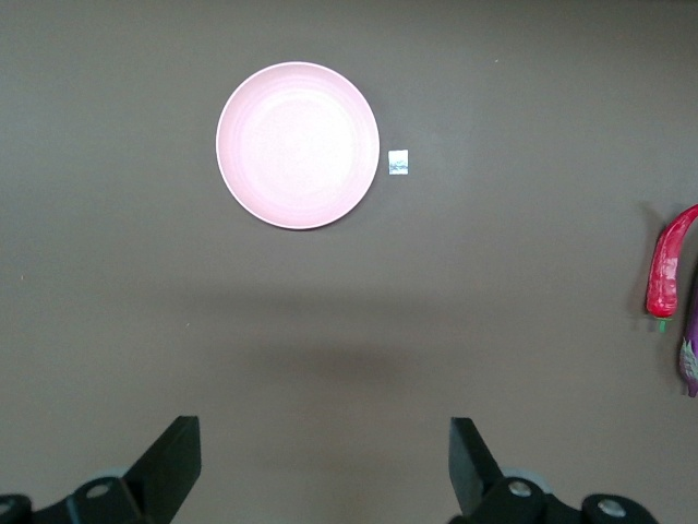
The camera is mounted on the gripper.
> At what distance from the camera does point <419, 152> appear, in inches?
21.1 inches
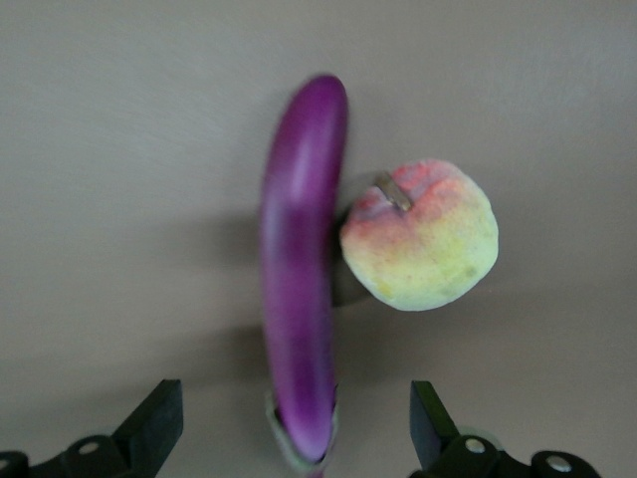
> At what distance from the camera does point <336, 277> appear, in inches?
9.5 inches
